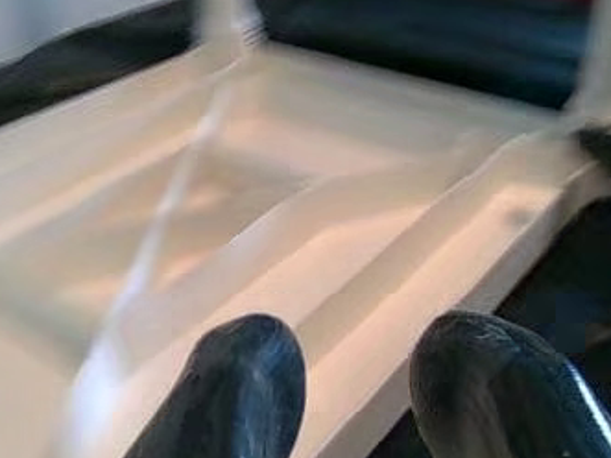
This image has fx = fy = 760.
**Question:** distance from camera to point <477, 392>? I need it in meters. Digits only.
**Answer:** 0.081

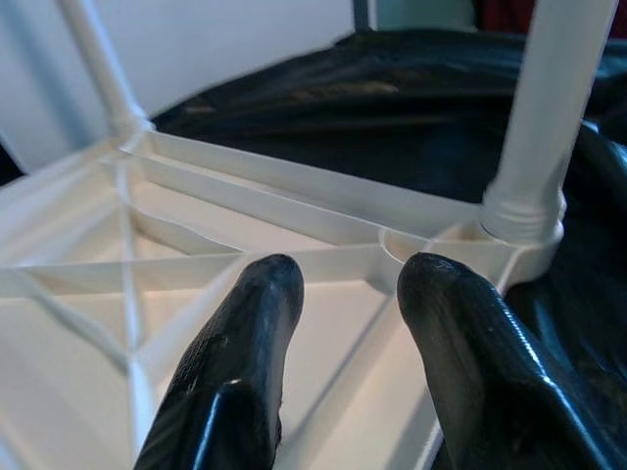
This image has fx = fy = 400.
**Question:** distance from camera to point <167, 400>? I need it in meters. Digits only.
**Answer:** 0.061

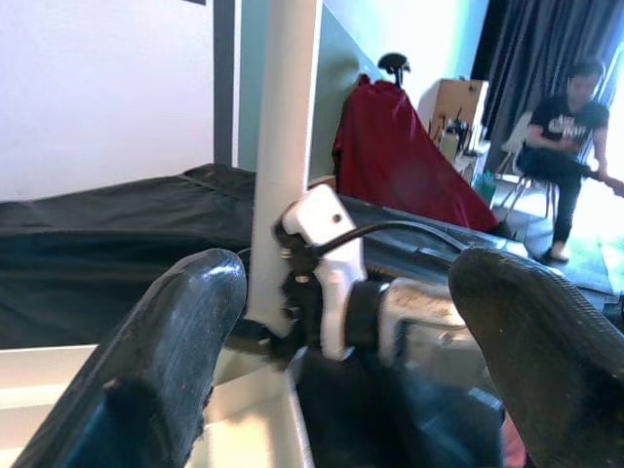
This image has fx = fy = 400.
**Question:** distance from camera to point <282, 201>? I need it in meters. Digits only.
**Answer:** 0.273

